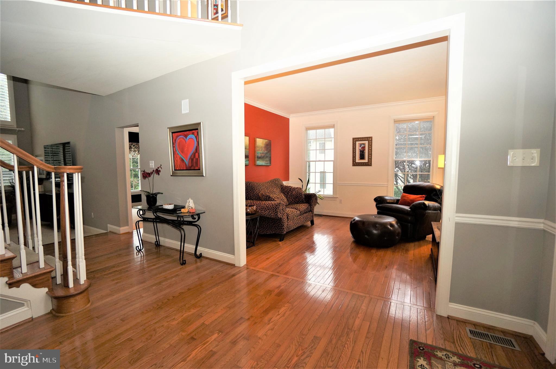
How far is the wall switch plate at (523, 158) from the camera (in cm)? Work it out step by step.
Edges: (507, 157), (539, 157)
Real size ~ 24.0 cm
Size in the image = 539 - 507 = 32 px
Focal length ~ 230 px
Depth = focal length * real size / size in the image = 230 * 24.0 / 32 = 172.5 cm
